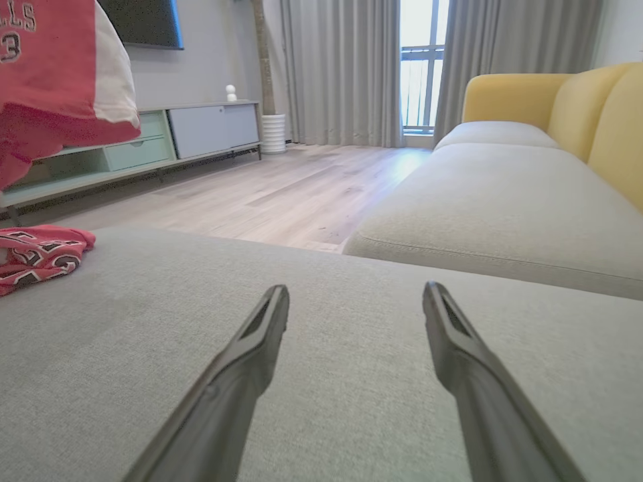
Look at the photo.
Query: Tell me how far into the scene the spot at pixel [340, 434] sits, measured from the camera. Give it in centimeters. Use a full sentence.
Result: Measured from the camera, the spot at pixel [340, 434] is 17.9 cm away.
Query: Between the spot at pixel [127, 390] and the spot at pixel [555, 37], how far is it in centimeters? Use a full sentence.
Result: Going straight from the spot at pixel [555, 37] to the spot at pixel [127, 390] covers 375.1 cm.
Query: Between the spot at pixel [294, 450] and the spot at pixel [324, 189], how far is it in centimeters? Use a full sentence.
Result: The distance of the spot at pixel [324, 189] from the spot at pixel [294, 450] is about 203.1 cm.
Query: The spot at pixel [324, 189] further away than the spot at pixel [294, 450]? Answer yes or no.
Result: Yes.
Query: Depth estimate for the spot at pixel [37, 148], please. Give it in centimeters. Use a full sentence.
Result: The distance between the lens and the spot at pixel [37, 148] is 32.8 cm.
